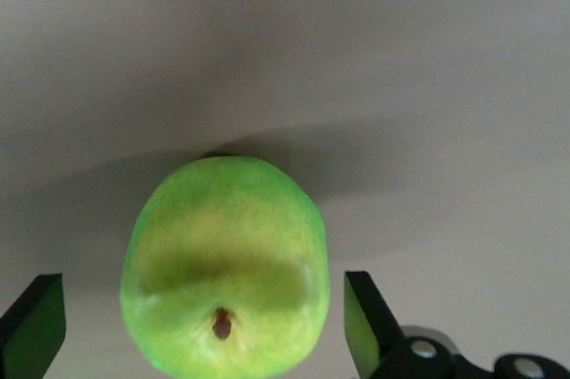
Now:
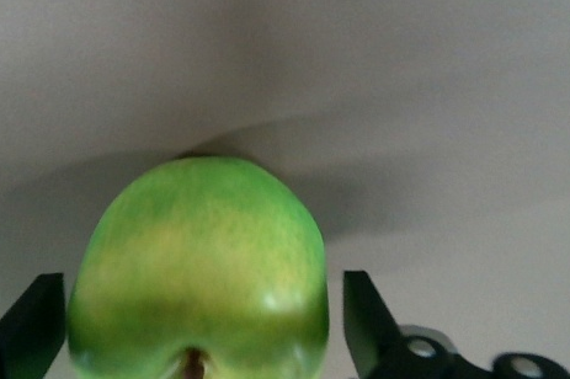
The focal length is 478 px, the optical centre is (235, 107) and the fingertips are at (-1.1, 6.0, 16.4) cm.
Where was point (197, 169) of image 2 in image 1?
[224, 166]
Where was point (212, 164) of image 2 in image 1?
[236, 162]
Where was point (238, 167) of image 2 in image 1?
[257, 166]
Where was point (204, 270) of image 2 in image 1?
[234, 245]
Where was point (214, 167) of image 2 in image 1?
[238, 165]
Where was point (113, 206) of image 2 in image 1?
[156, 196]
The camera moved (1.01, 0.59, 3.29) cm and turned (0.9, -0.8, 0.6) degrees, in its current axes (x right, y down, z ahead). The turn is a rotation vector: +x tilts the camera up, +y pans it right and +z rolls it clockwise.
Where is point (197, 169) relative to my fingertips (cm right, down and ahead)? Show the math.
Same point in image 1: (224, 166)
Lens distortion: small
Corrected for the turn = (224, 166) rotated by (-0.9, 0.8, -0.6) degrees = (231, 174)
Disparity in x = 231 - 197 = 34 px
Pixels from centre = 231 - 235 = -4 px
Depth = (focal length × move right - pixels from centre × move ahead) / disparity = (478 × 1.01 - (-4) × 3.29) / 34 = (482.78 - (-13.16)) / 34 = 495.94 / 34 = 14.6 cm
Right of the camera = (x - centre x) × depth / focal length = (197 - 235) × 14.6 / 478 = -1.2 cm
Down from the camera = (y - centre y) × depth / focal length = (169 - 107) × 14.6 / 478 = 1.9 cm
From the fingertips = (right, down, depth) - fingertips = (-1.2, 1.9, 14.6) - (-1.1, 6.0, 16.4) = (-0.1, -4.1, -1.8) cm
Between the fingers? no
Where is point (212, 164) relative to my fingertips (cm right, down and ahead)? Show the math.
Same point in image 1: (236, 162)
Lens distortion: small
Corrected for the turn = (236, 162) rotated by (-0.9, 0.8, -0.6) degrees = (243, 170)
Disparity in x = 243 - 212 = 31 px
Pixels from centre = 243 - 235 = 8 px
Depth = (focal length × move right - pixels from centre × move ahead) / disparity = (478 × 1.01 - 8 × 3.29) / 31 = (482.78 - 26.32) / 31 = 456.46 / 31 = 14.7 cm
Right of the camera = (x - centre x) × depth / focal length = (212 - 235) × 14.7 / 478 = -0.7 cm
Down from the camera = (y - centre y) × depth / focal length = (164 - 107) × 14.7 / 478 = 1.8 cm
From the fingertips = (right, down, depth) - fingertips = (-0.7, 1.8, 14.7) - (-1.1, 6.0, 16.4) = (0.4, -4.2, -1.7) cm
Between the fingers? no
